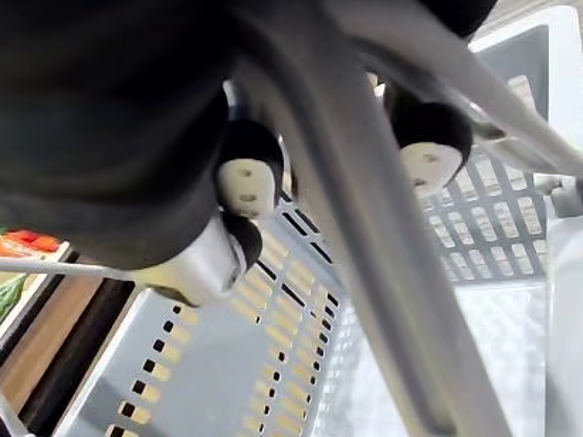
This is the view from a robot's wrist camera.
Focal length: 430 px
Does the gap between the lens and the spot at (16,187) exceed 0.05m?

Yes.

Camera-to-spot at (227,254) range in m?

~0.107m.

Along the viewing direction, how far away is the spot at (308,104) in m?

~0.058m.

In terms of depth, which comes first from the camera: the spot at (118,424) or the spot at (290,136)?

The spot at (290,136).

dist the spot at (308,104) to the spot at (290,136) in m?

~0.006m.

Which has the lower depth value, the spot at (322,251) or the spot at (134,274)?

The spot at (134,274).

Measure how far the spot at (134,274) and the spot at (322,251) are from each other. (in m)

~0.353m.

